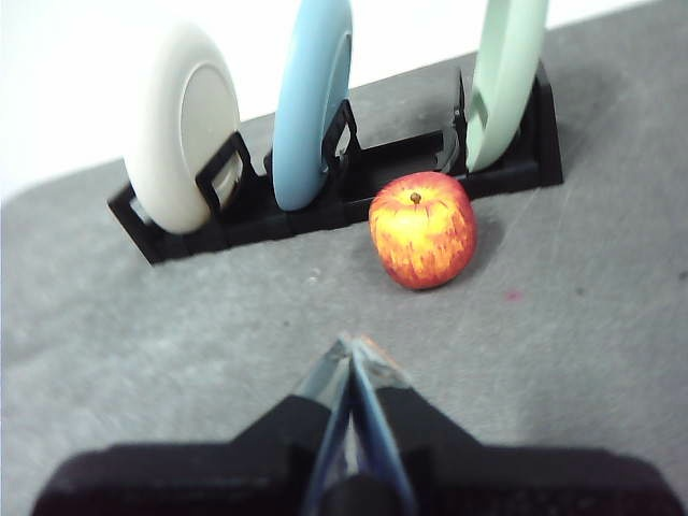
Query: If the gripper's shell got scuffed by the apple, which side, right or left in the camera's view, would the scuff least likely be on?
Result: left
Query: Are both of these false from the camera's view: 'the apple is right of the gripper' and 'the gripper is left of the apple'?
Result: no
